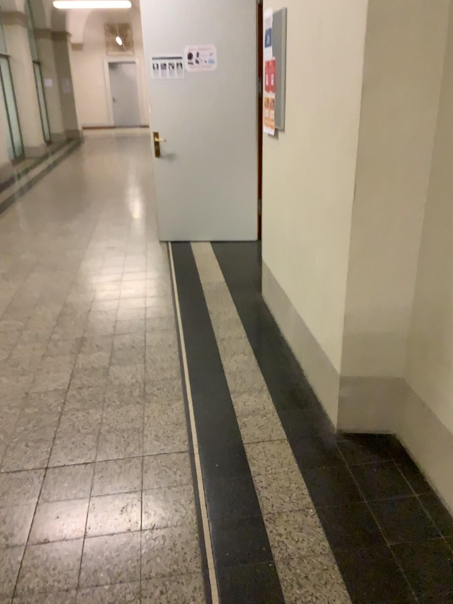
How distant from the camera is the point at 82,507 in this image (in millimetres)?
1928

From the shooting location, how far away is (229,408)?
251cm

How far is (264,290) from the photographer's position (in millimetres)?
3709

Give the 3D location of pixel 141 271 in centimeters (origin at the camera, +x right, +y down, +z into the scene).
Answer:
(-73, -21, 438)

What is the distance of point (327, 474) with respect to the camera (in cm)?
206

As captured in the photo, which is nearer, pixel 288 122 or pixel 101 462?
pixel 101 462

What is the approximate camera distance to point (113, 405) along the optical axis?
2545 millimetres

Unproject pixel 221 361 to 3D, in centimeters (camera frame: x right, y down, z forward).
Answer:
(-2, 38, 293)

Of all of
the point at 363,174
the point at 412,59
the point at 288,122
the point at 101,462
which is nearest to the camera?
the point at 412,59

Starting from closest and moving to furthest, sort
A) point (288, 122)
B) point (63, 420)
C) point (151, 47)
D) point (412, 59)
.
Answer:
point (412, 59), point (63, 420), point (288, 122), point (151, 47)

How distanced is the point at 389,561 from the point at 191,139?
4050 mm

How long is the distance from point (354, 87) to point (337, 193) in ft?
1.35

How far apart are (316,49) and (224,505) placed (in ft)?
6.34

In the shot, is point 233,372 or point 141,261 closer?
point 233,372

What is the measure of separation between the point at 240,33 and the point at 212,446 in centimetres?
375

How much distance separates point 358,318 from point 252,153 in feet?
10.00

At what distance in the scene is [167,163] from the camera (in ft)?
16.1

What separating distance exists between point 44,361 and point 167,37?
3.16 m

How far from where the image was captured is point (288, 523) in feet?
6.01

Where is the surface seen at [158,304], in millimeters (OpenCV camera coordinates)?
(-497, 66, 3723)

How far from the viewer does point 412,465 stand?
6.86ft

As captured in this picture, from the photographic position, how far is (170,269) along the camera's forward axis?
4.45 m
